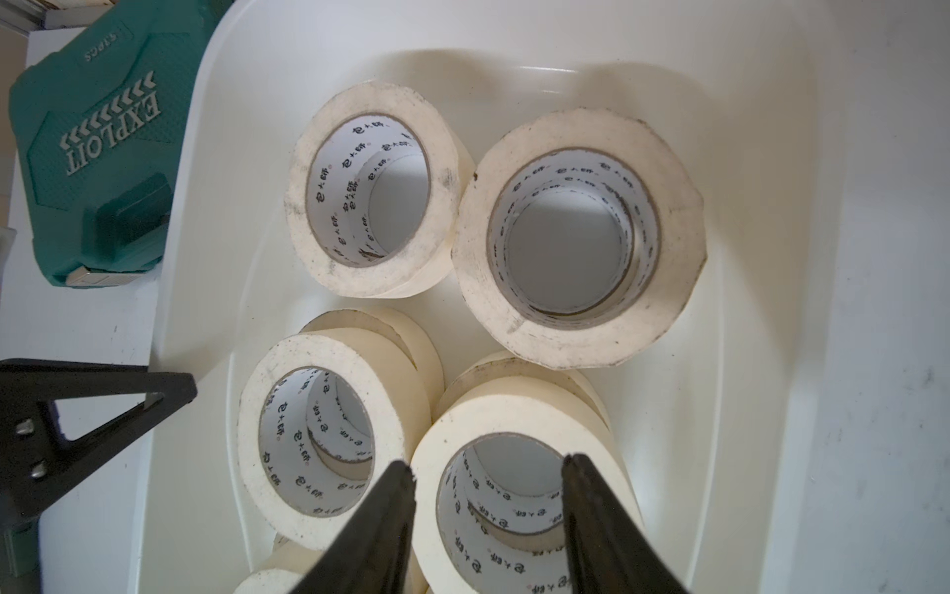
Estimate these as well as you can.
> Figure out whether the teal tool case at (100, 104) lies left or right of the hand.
left
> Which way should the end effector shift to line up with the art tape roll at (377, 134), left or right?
left
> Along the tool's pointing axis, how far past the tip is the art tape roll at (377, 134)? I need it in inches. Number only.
6.2
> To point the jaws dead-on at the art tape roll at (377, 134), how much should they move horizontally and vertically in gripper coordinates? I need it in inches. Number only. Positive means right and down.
(-2.5, -3.0)
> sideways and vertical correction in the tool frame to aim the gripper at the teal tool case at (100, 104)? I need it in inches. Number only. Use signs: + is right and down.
(-12.4, -3.7)
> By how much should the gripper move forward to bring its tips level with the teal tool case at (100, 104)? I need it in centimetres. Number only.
24.4
